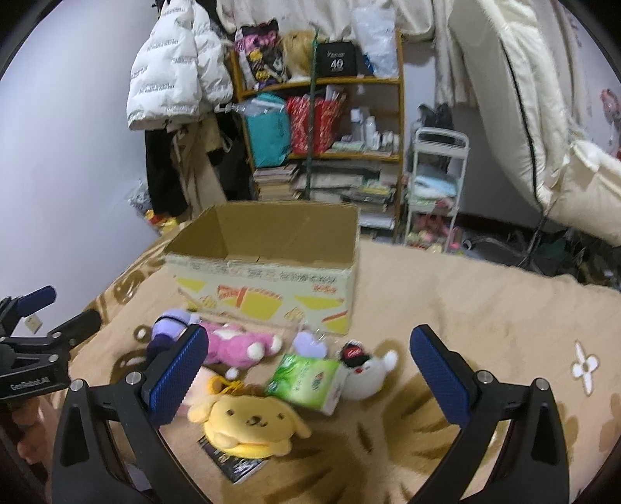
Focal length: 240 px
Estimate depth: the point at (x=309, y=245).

0.388 m

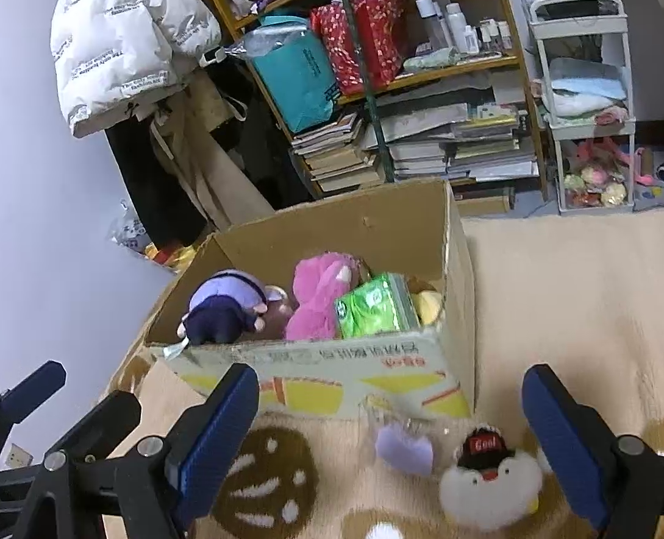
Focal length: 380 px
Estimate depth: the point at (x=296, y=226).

0.342 m

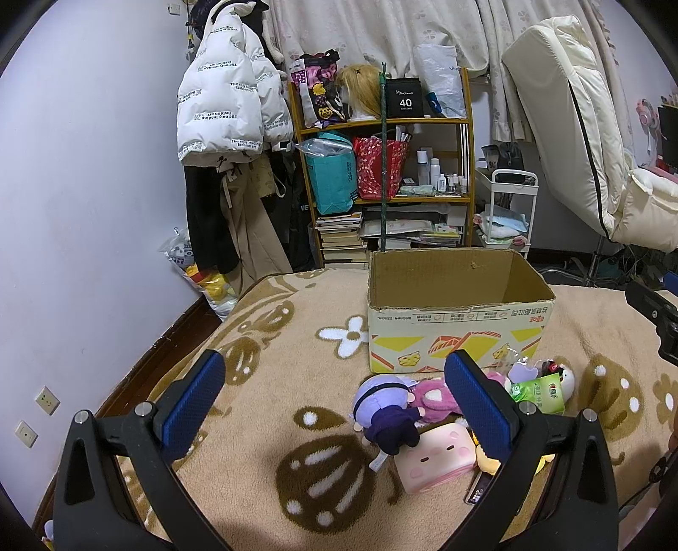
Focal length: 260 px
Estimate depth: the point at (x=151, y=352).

0.944 m

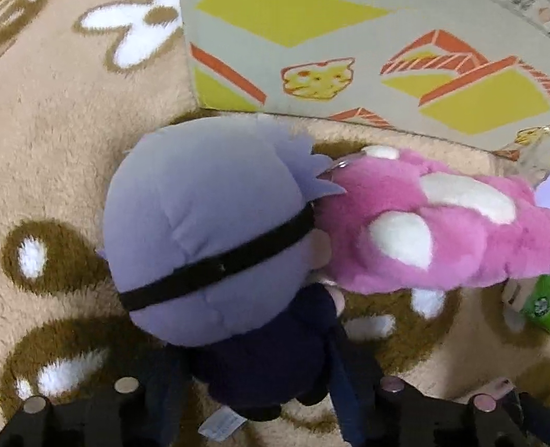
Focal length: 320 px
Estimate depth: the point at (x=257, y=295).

0.083 m

